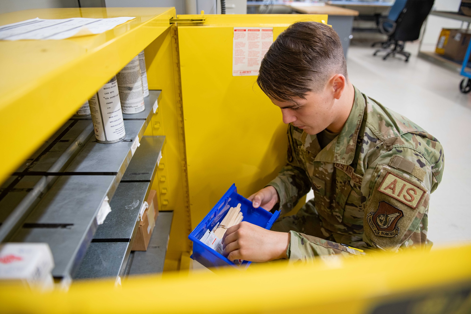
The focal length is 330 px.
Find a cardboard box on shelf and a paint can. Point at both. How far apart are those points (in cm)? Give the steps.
Cardboard box on shelf: pixel (146, 223), depth: about 118.9 cm
Paint can: pixel (107, 113), depth: about 77.6 cm
Offset in the image plane: about 33.8 cm
Depth offset = 118.9 - 77.6 = 41.3 cm
Total distance = sqrt(offset in the image plane^2 + depth offset^2) = sqrt(33.8^2 + 41.3^2) = 53.4 cm
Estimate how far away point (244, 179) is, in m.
1.378
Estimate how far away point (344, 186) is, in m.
1.089
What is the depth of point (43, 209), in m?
0.612
